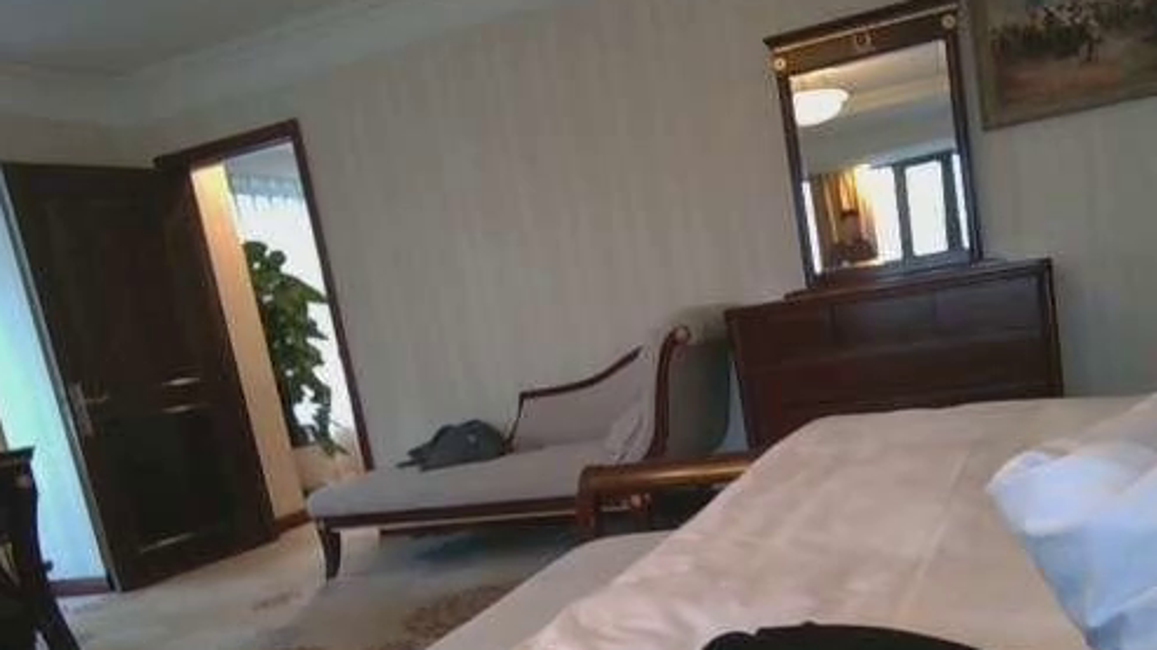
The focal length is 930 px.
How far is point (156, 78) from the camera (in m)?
4.333
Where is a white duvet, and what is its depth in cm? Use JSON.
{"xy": [864, 524], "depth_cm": 107.6}
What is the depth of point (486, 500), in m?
3.494
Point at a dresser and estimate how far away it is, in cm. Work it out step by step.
Location: (965, 336)
Opposite edges: (741, 375), (1053, 322)
Apparent size = √((1053 − 741)² + (375 − 322)²) = 316 px
True size ≈ 107.1 cm
Distance from the camera = focal length × true size / apparent size = 930 × 107.1 / 316 = 315.2 cm
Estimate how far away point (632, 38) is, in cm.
362.8
